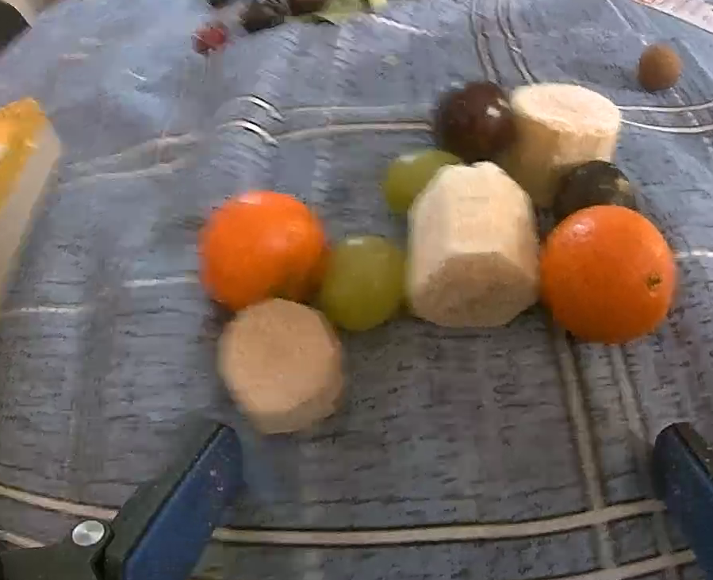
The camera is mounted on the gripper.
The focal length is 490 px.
Input: What distance is the surface at (530, 23) from the camera at? Reply in plain English.
Output: Measured from the camera, the surface at (530, 23) is 21.9 centimeters away.
Input: What's the z-distance of the surface at (611, 216) from the camera? Reply in plain English.
Output: The depth of the surface at (611, 216) is 10.5 centimeters.
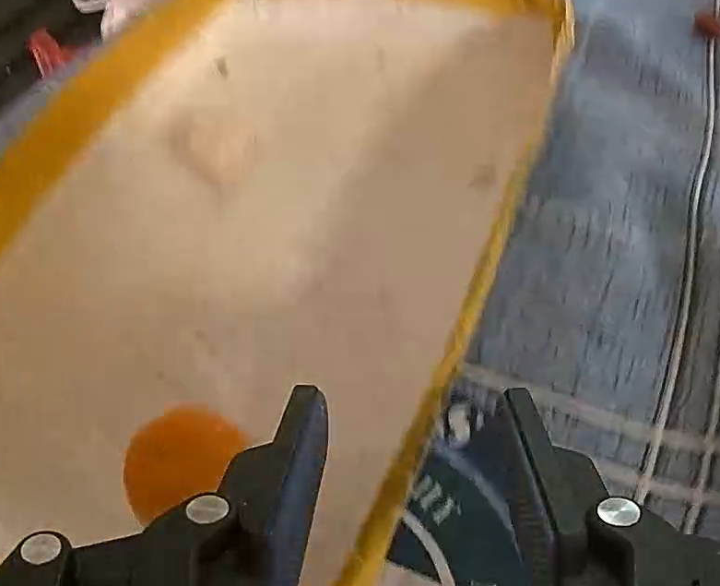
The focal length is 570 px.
Input: What distance is the surface at (308, 140) from the camera at? Reply in plain English.
Output: Measured from the camera, the surface at (308, 140) is 23.2 centimeters away.
Input: What's the z-distance of the surface at (358, 520) from the camera? Reply in plain English.
Output: The depth of the surface at (358, 520) is 14.0 centimeters.
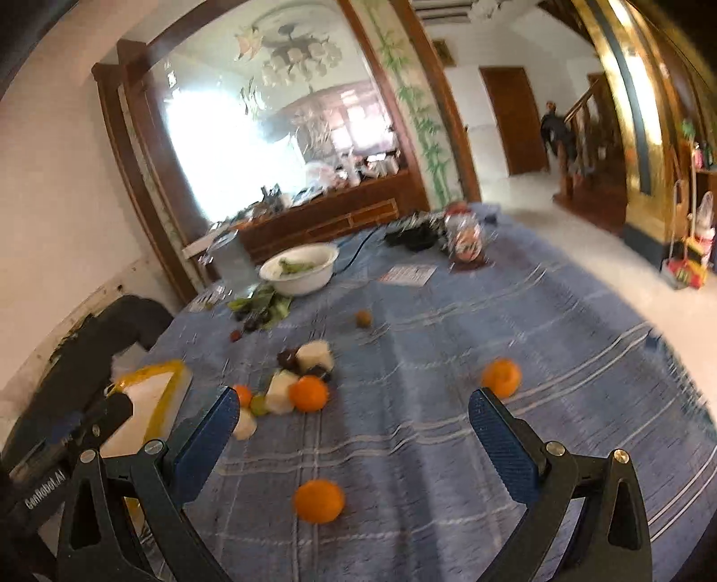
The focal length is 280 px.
Input: What distance is the surface at (128, 245) from the camera at? Reply in plain English.
Output: Measured from the camera, the surface at (128, 245) is 130.5 centimeters away.
Input: What's the z-distance of the surface at (281, 425) from the camera? Reply in plain English.
Output: The depth of the surface at (281, 425) is 26.0 centimeters.
